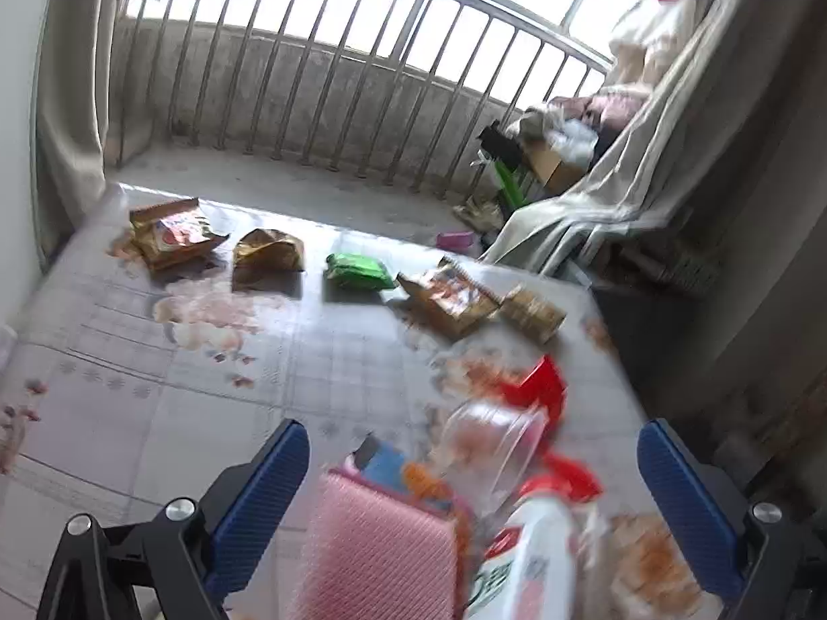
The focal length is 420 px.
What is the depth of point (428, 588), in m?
0.183
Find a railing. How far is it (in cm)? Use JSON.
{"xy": [384, 111], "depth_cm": 183.5}
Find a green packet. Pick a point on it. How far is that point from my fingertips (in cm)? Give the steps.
Where the fingertips would meet: pixel (467, 422), depth ≈ 13.1 cm
Green packet: pixel (354, 271), depth ≈ 43.5 cm
Forward = object depth - fingertip depth = 43.5 - 13.1 = 30.4 cm
Right of the fingertips ≈ -12.3 cm
Down from the fingertips ≈ -8.1 cm
Straight-line distance = sqrt(forward^2 + right^2 + down^2) = sqrt(30.4^2 + (-12.3)^2 + (-8.1)^2) = 33.8 cm
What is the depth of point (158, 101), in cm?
140.9
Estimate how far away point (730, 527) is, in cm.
6.1
